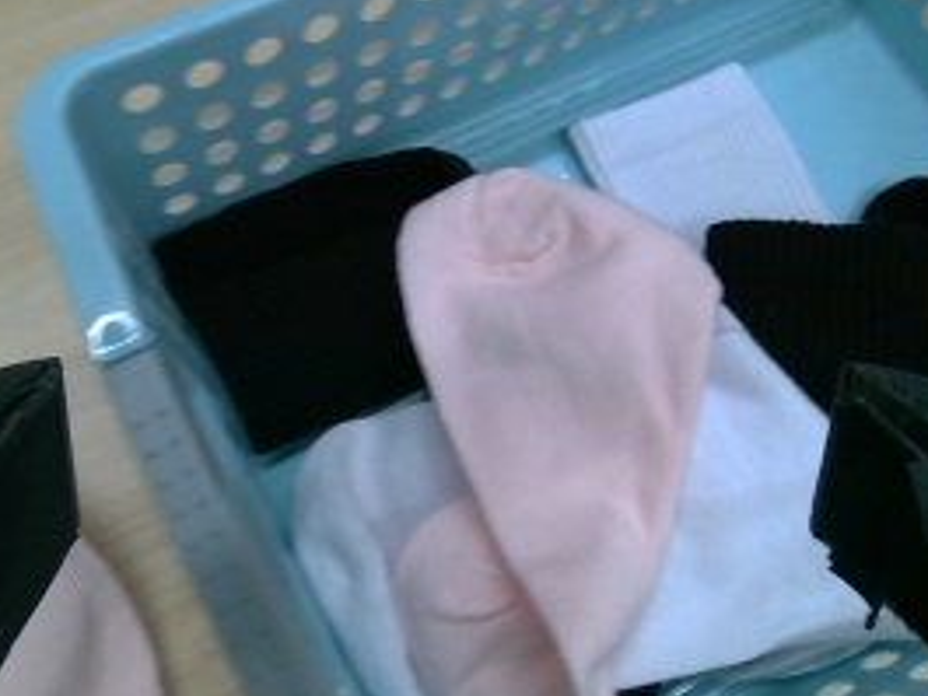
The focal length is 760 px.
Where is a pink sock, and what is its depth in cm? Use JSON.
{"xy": [558, 292], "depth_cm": 19.8}
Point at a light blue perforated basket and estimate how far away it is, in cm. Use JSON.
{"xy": [464, 36], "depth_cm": 20.9}
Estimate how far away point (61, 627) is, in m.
0.20
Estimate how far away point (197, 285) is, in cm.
21.7
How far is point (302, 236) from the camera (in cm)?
22.7
